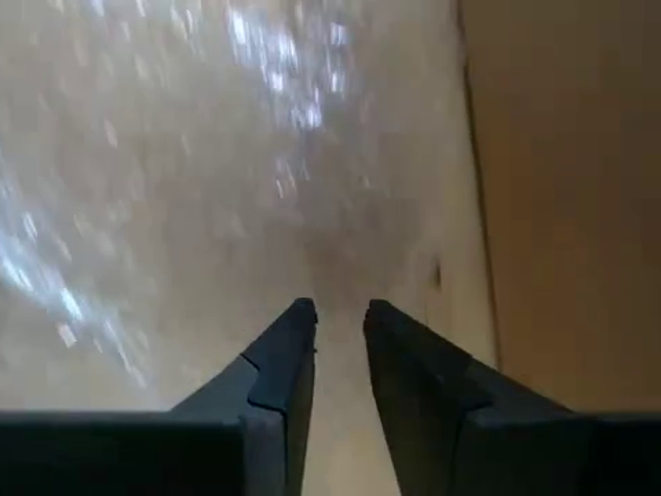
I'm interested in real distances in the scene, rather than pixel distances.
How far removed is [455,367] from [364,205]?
66 mm

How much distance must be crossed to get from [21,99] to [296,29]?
0.224 ft

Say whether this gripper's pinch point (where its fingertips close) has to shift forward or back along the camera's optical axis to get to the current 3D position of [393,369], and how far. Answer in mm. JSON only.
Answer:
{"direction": "back", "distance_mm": 26}

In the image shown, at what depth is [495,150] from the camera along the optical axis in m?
0.131

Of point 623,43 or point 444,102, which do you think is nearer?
point 623,43

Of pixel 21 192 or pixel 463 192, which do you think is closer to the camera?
pixel 21 192

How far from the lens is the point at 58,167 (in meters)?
0.102

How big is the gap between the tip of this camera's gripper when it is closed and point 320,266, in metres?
0.024

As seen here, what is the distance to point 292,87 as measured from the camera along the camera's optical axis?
11.8 centimetres

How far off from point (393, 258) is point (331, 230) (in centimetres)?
2.1

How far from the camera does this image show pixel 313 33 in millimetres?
118

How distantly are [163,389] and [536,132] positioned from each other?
11.9cm

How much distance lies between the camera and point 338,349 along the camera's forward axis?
13.3 cm

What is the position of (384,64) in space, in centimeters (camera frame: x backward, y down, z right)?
(-12.5, -5.1, 1.5)

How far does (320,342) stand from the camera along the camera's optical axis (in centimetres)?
13.0

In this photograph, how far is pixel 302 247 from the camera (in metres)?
0.125

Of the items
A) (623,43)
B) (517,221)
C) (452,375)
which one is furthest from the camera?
(517,221)

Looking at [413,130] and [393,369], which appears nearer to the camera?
[393,369]

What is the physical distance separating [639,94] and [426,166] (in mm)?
54

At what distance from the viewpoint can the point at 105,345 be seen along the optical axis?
0.111 metres

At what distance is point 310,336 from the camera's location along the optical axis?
8.5cm

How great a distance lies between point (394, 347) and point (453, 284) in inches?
2.60

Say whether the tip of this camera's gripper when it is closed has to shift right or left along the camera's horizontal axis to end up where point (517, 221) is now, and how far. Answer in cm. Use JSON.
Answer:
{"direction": "right", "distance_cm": 4.7}

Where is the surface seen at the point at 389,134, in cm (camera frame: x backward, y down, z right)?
(-12.9, -3.2, 1.7)

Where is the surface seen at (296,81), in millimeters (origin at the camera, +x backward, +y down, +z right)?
(-118, -44, -9)

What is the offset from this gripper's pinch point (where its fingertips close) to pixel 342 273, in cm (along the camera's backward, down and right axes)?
(-2.0, -1.2, -0.2)

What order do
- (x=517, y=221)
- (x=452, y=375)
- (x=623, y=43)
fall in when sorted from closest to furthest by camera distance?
(x=452, y=375), (x=623, y=43), (x=517, y=221)
